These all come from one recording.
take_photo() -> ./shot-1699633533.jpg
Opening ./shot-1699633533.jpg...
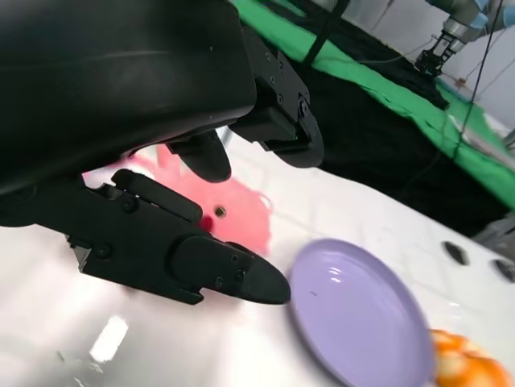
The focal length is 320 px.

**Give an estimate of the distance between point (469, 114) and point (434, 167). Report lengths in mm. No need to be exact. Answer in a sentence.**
The segment joining point (469, 114) and point (434, 167) has a length of 522 mm.

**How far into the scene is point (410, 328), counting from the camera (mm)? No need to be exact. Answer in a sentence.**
Relative to the camera, point (410, 328) sits at a depth of 405 mm.

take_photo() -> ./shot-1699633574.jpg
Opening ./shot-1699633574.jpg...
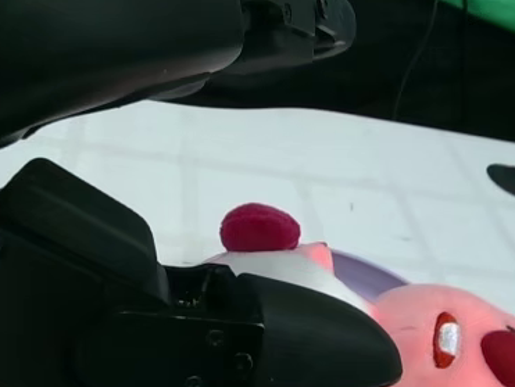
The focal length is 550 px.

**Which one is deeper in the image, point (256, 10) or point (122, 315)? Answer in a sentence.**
Of point (122, 315) and point (256, 10), the one with the larger depth is point (256, 10).

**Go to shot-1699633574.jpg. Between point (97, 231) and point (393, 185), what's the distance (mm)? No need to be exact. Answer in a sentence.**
Taking depth into account, point (97, 231) and point (393, 185) are 417 mm apart.

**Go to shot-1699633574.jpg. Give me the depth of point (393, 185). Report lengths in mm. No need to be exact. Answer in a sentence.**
The distance between the lens and point (393, 185) is 487 mm.

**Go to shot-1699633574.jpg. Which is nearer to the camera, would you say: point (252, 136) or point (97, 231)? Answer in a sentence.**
From the camera's viewpoint, the closer of point (252, 136) and point (97, 231) is point (97, 231).

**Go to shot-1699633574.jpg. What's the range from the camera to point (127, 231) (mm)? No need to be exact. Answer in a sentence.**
Point (127, 231) has a depth from the camera of 103 mm.

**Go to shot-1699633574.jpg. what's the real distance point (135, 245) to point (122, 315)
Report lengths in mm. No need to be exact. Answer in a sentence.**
Measured point to point, point (135, 245) and point (122, 315) are 14 mm apart.

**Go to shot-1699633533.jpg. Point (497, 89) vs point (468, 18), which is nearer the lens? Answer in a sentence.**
Between point (497, 89) and point (468, 18), the one closer to the camera is point (468, 18).

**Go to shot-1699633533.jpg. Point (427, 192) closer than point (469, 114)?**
yes

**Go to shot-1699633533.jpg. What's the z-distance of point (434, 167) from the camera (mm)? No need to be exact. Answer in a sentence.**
The depth of point (434, 167) is 883 mm.

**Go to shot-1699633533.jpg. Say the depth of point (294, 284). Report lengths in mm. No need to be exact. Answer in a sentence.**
The depth at point (294, 284) is 375 mm.

